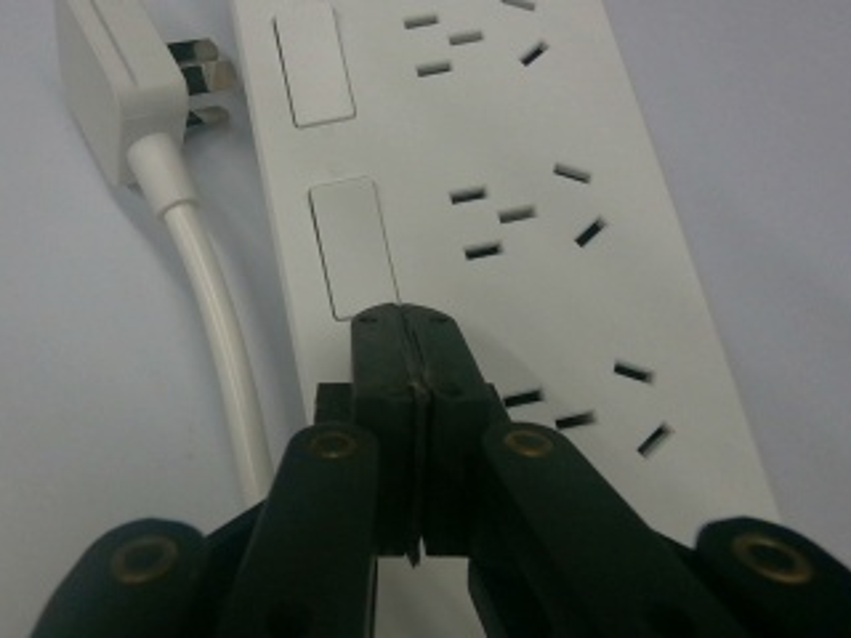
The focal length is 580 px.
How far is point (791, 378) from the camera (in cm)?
13.7
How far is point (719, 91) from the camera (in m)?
0.154
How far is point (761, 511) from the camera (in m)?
0.105
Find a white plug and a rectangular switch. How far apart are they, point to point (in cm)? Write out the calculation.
White plug: at (134, 67), depth ~ 12.0 cm
Rectangular switch: at (355, 248), depth ~ 12.0 cm
Difference across the image ~ 6.0 cm
Depth difference = 12.0 - 12.0 = 0.0 cm
Straight-line distance = sqrt(difference across the image**2 + depth difference**2) = sqrt(6.0**2 + 0.0**2) = 6.0 cm
